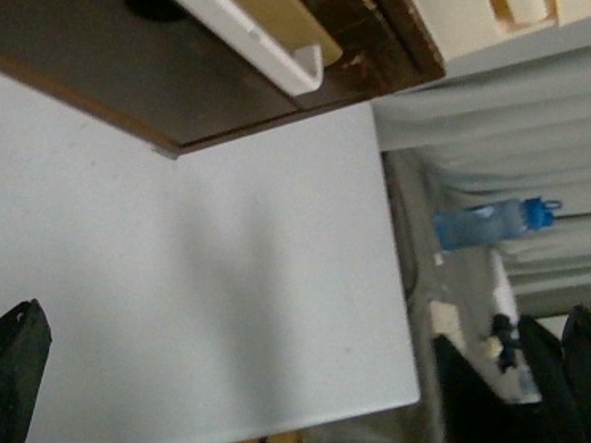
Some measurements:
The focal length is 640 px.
Q: Q: lateral offset of the curved handle at (296, 72) from the end effector's fingertips.
[A] 2.1 centimetres right
[B] 2.1 centimetres left
A: A
Q: If the gripper moves 40 centimetres in the direction it points, is it still short of the curved handle at (296, 72), or not?
[A] No
[B] Yes
A: A
